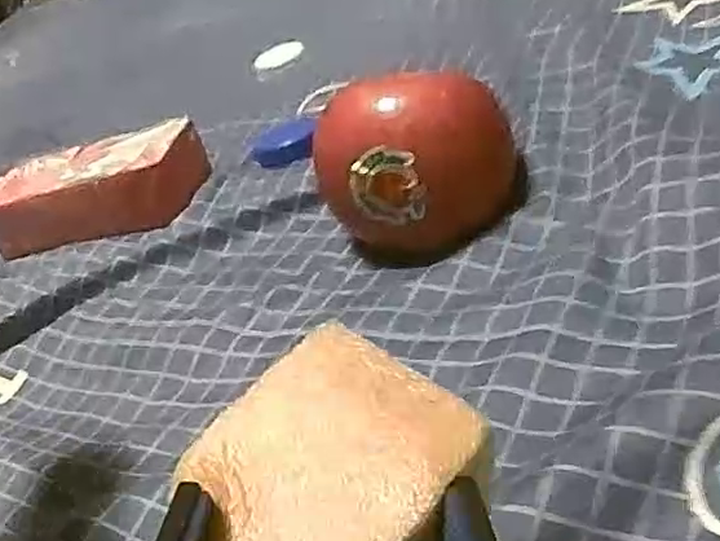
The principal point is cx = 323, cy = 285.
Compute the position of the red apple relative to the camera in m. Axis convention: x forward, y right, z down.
(0.283, 0.032, -0.052)

